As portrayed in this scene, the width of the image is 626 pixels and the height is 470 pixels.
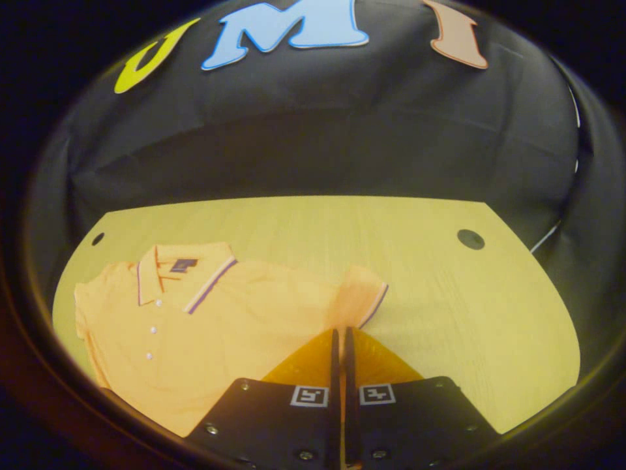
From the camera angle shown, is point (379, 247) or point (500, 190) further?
point (500, 190)

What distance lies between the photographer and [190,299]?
0.665 feet

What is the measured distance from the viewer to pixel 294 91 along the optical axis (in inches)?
10.45

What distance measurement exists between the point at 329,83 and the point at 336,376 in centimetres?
39.8

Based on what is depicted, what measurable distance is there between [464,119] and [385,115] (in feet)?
0.53

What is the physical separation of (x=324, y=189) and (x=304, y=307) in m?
0.27

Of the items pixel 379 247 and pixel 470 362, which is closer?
pixel 470 362

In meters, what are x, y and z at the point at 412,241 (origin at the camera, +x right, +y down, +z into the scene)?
(0.140, 0.011, 0.271)

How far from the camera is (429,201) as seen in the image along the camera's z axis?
0.36 m

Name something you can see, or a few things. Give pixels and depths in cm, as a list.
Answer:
- table [444, 307]: 18.1 cm
- polo shirt [216, 320]: 18.4 cm

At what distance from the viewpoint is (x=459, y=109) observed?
241 millimetres

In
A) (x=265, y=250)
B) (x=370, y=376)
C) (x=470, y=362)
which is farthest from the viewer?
(x=265, y=250)

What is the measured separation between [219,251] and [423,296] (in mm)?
263

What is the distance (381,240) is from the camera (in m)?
0.28

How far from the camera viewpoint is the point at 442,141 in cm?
29.6

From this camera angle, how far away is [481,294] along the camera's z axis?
18.3 centimetres

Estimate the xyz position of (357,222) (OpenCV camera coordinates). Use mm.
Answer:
(68, -21, 313)

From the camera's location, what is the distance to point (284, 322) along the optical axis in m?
0.19
